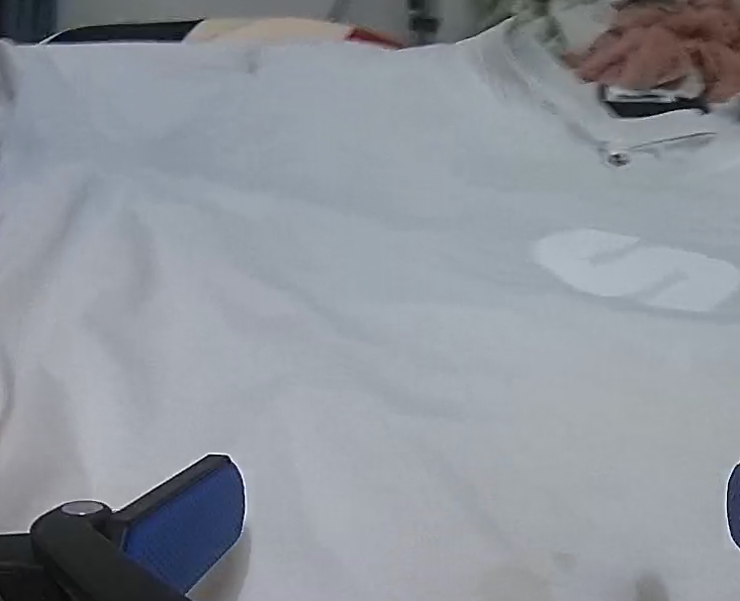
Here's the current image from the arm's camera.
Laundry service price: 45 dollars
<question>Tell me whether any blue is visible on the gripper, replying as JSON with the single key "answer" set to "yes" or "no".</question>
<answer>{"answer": "yes"}</answer>
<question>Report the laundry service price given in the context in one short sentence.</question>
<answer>The laundry service price is 45 dollars.</answer>
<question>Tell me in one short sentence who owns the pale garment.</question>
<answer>The photo can't show who owns the pale garment.</answer>
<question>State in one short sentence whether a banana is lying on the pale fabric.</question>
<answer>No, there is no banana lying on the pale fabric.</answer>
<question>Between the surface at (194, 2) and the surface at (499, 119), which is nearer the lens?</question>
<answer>The surface at (499, 119).</answer>
